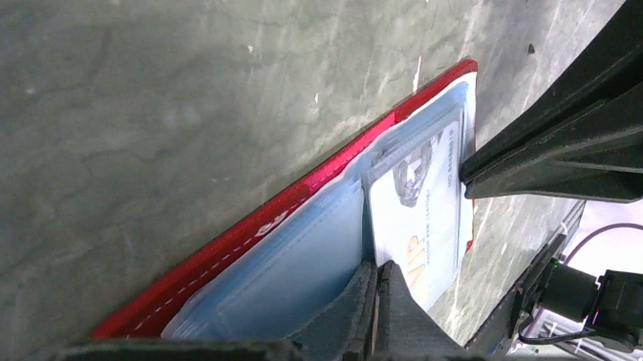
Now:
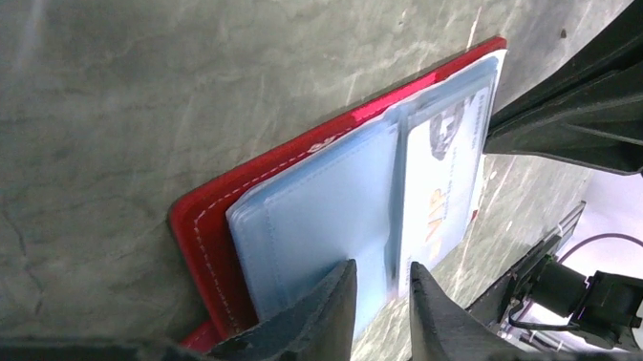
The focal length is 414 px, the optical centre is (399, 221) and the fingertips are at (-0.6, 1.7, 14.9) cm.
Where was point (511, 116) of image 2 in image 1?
[492, 158]
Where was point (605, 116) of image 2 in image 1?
[598, 148]
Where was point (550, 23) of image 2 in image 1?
[513, 43]
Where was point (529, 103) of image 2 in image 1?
[510, 141]
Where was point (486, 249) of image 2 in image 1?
[482, 279]
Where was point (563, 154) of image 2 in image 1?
[556, 189]
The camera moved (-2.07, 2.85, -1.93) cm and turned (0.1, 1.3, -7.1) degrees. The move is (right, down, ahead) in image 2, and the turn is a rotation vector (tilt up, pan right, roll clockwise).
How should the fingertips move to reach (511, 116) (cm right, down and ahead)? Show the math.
Same point in image 1: (492, 158)
Lens distortion: small
Without the rotation = (492, 158) rotated by (-0.1, -1.3, 7.1) degrees = (489, 170)
Shift in y = 170 - 116 = 54 px
Pixels from centre = 170 - 221 = -51 px
Depth = (focal length * move down - pixels from centre * move ahead) / shift = (414 * 2.85 - (-51) * (-1.93)) / 54 = (1179.9 - 98.43) / 54 = 1081.47 / 54 = 20.0 cm
Right of the camera = (x - centre x) * depth / focal length = (511 - 399) * 20.0 / 414 = 5.4 cm
Down from the camera = (y - centre y) * depth / focal length = (116 - 221) * 20.0 / 414 = -5.1 cm
Offset = (right, down, depth) - fingertips = (5.4, -5.1, 20.0) - (-0.6, 1.7, 14.9) = (6.0, -6.8, 5.1) cm
Between the fingers? no
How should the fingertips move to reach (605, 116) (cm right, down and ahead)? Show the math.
Same point in image 1: (598, 148)
Lens distortion: small
Without the rotation = (598, 148) rotated by (-0.1, -1.3, 7.1) degrees = (594, 174)
Shift in y = 174 - 116 = 58 px
Pixels from centre = 174 - 221 = -47 px
Depth = (focal length * move down - pixels from centre * move ahead) / shift = (414 * 2.85 - (-47) * (-1.93)) / 58 = (1179.9 - 90.71) / 58 = 1089.19 / 58 = 18.8 cm
Right of the camera = (x - centre x) * depth / focal length = (605 - 399) * 18.8 / 414 = 9.4 cm
Down from the camera = (y - centre y) * depth / focal length = (116 - 221) * 18.8 / 414 = -4.8 cm
Offset = (right, down, depth) - fingertips = (9.4, -4.8, 18.8) - (-0.6, 1.7, 14.9) = (10.0, -6.5, 3.9) cm
Between the fingers? no
